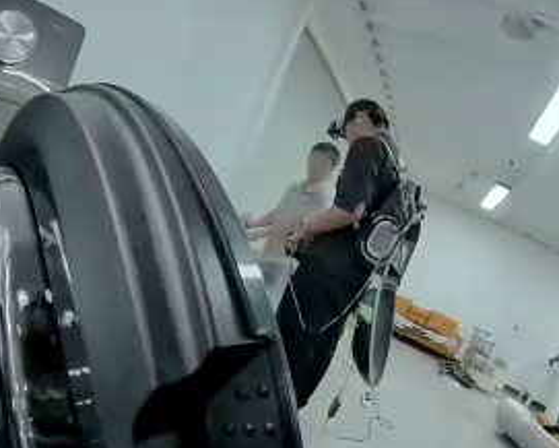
Q1. What's the camera depth reading for the spot at column 291, row 290 (feet)? Leave out the unit.
A1. 4.2

Q2. Give me the depth of the spot at column 302, row 52. Measure in feet. Leave out the unit.
A2. 7.8

Q3. I'd like to know the distance between the spot at column 302, row 52 and the spot at column 291, row 290. Measure in feet. Leave out the unit.
A3. 6.4

Q4. Need depth of the spot at column 549, row 362 from the camera. Measure in feet. Leave out the unit.
A4. 12.8

Q5. In terms of depth, which comes first from the camera: the spot at column 436, row 242 or the spot at column 314, row 197?
A5. spot at column 314, row 197

